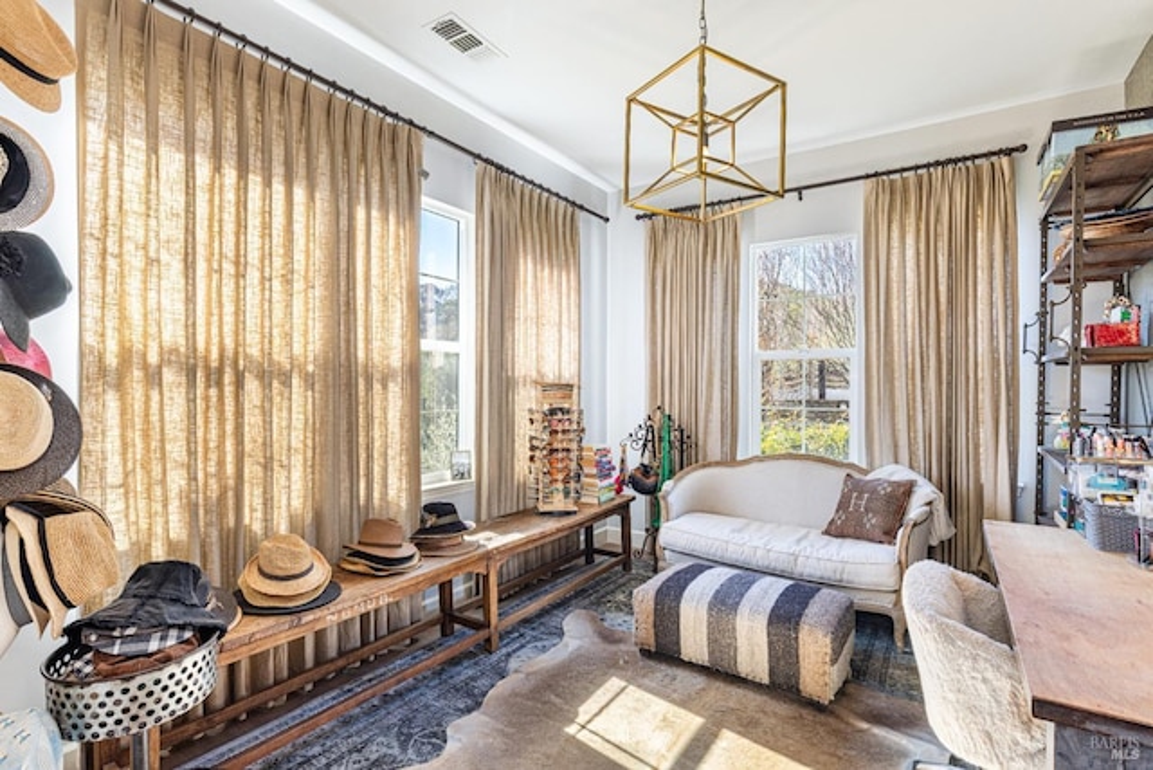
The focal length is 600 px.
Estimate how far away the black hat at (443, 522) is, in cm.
285.4
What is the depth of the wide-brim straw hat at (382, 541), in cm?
251.2
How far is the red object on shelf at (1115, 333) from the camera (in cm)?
223.6
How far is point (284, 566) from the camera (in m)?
2.09
